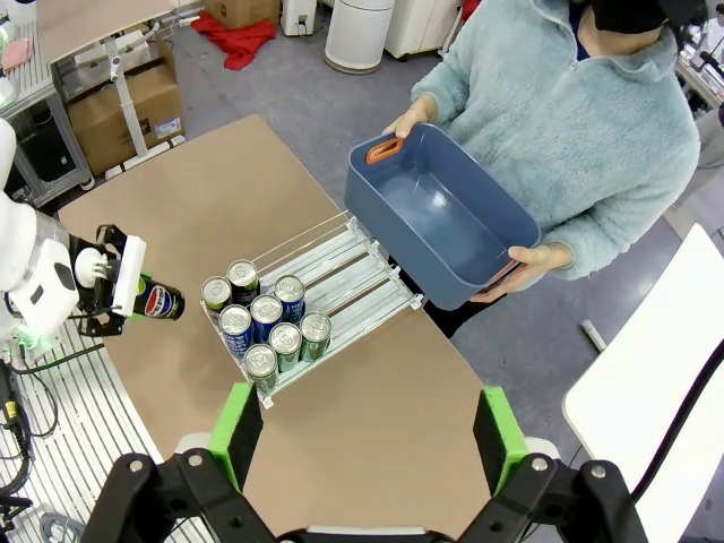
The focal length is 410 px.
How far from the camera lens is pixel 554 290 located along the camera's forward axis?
80.67 inches

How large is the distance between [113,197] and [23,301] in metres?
0.653

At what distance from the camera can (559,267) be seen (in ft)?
2.097

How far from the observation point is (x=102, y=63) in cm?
168.0

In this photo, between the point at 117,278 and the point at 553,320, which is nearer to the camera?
the point at 117,278

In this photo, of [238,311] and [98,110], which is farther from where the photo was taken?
[98,110]

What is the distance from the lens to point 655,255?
7.786 ft

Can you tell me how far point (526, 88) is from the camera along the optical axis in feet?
1.873

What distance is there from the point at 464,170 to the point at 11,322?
1.007 m

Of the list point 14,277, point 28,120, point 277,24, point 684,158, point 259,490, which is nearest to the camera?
point 14,277

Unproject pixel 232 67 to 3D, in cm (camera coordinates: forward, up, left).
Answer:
(237.7, 142.4, 85.7)

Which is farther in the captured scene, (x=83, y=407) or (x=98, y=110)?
(x=98, y=110)

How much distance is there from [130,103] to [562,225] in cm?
185.9

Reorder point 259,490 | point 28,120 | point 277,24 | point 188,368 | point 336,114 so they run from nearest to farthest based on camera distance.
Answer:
point 259,490
point 188,368
point 28,120
point 336,114
point 277,24

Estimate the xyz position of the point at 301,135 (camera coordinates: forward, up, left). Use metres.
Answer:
(2.213, 0.827, 0.337)

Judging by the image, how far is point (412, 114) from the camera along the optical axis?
0.669 metres

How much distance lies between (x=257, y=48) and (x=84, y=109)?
1.403 m

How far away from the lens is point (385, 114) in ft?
7.906

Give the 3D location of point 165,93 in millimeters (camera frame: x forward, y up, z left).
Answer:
(1731, 936, 978)

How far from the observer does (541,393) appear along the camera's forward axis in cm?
177.6

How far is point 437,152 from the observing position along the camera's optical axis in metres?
0.673

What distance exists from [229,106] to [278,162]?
158.3 cm

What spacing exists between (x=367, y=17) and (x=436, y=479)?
8.027 ft
